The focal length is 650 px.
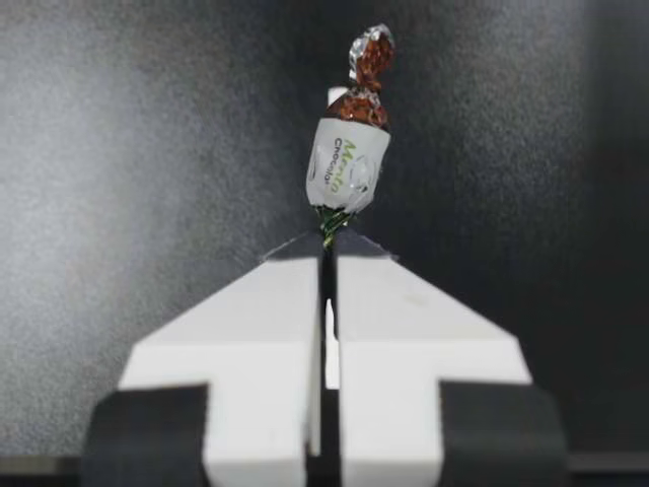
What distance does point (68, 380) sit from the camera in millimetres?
308

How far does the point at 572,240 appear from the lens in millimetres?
310

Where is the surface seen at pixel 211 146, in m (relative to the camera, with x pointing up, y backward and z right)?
(0.052, -0.317, -0.054)

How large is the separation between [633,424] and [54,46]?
1.103 feet

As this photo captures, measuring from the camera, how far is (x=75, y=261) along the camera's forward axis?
0.31 meters

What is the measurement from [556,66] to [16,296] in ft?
0.94

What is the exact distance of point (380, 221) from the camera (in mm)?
313

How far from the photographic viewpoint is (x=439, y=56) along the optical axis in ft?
1.05

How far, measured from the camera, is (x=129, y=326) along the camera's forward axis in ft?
1.02

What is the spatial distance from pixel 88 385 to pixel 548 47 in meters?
0.28

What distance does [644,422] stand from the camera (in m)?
0.30

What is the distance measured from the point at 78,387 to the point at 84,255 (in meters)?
0.06

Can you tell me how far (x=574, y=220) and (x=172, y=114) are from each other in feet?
0.66

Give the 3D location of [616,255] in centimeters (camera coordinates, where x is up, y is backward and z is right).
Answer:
(-0.1, -31.0, 14.1)

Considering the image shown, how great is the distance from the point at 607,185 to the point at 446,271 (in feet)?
0.29

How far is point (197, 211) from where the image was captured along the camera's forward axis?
0.32m

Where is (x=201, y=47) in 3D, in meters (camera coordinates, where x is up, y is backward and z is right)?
(0.103, -0.322, -0.060)

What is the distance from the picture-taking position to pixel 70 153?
1.044 feet
